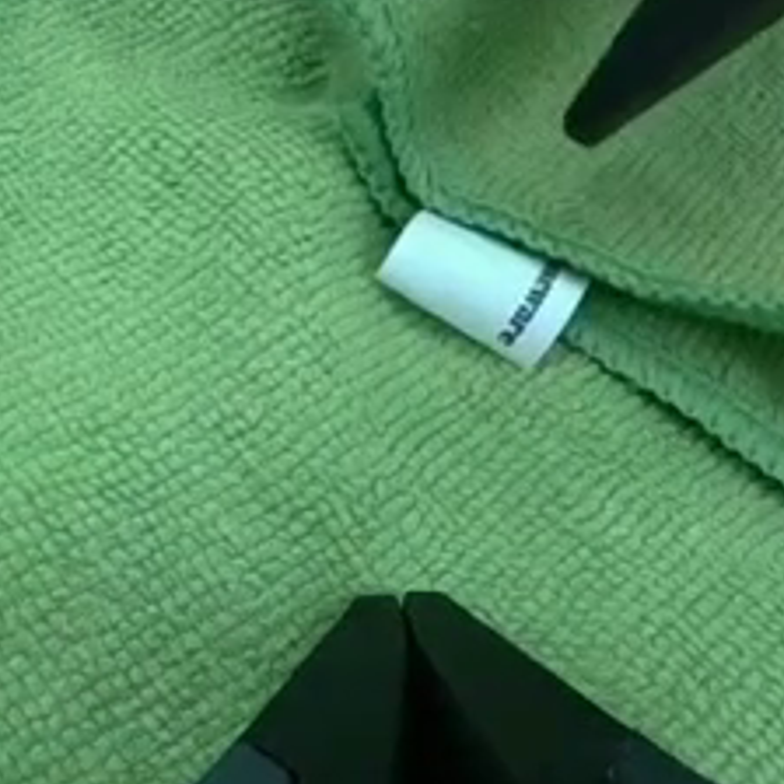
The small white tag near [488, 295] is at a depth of 13 cm.
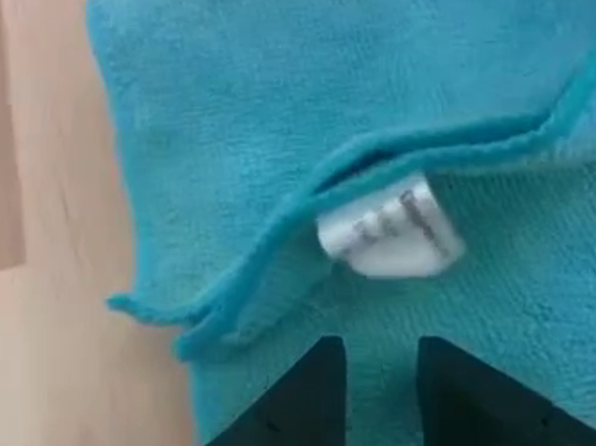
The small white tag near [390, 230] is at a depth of 12 cm.
